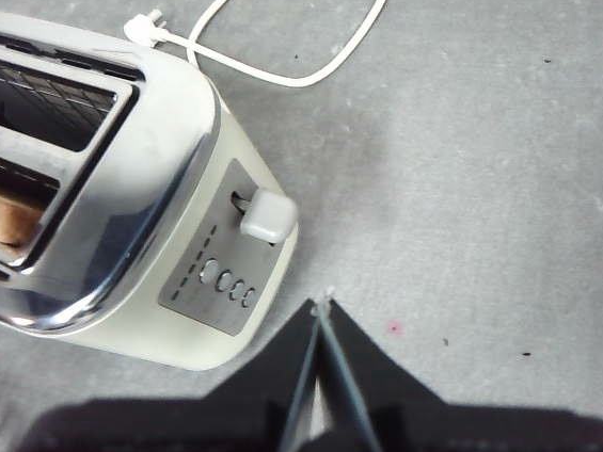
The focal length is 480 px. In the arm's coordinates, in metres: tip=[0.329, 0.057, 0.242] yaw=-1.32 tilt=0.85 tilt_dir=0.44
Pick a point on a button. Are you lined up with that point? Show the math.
Button: pixel (268, 216)
Where the gripper would land if lowered straight down: (391, 396)
Offset right in the image ≈ -0.052 m
Offset up in the image ≈ 0.078 m
Image right, in the arm's axes = (cos(yaw), sin(yaw)) = (cos(-1.32), sin(-1.32)) = (0.248, -0.969)
Image up, in the arm's axes = (-sin(yaw), cos(yaw)) = (0.969, 0.248)
Move = offset right × image right + offset up × image up = -0.052 × (0.248, -0.969) + 0.078 × (0.969, 0.248) = (0.063, 0.070) m
Target = tip + move = (0.329, 0.057) + (0.063, 0.070) = (0.392, 0.127) m
Distance to move = √(0.063² + 0.070²) = 0.094 m
Lined up (within 0.02 m)? 0.094 ≥ 0.02, so no
